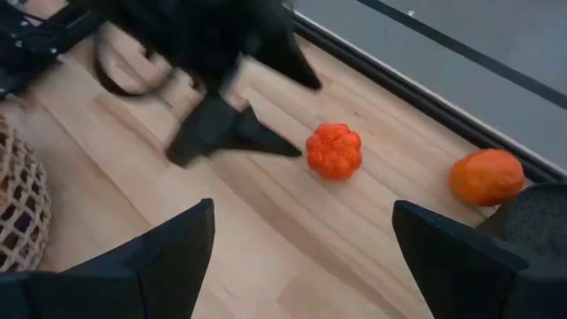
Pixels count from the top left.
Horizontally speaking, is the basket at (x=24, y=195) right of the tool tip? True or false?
False.
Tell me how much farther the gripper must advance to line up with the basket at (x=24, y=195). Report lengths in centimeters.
22.4 centimeters.
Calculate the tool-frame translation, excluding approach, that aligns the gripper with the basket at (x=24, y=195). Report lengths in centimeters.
Left by 33.4 centimeters, down by 11.0 centimeters.
